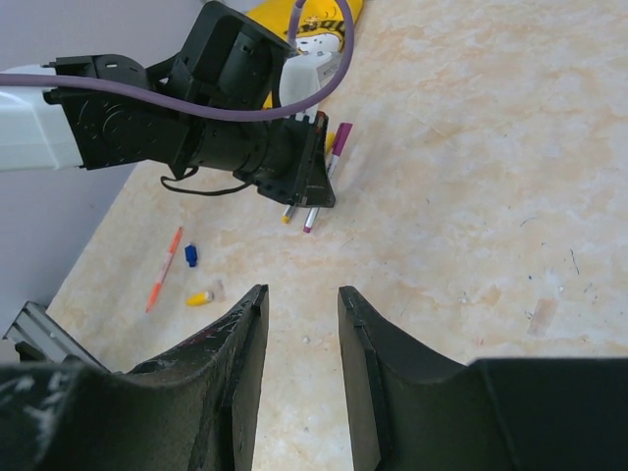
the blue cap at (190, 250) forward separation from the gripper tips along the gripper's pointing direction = 0.27 m.
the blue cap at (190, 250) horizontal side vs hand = Left.
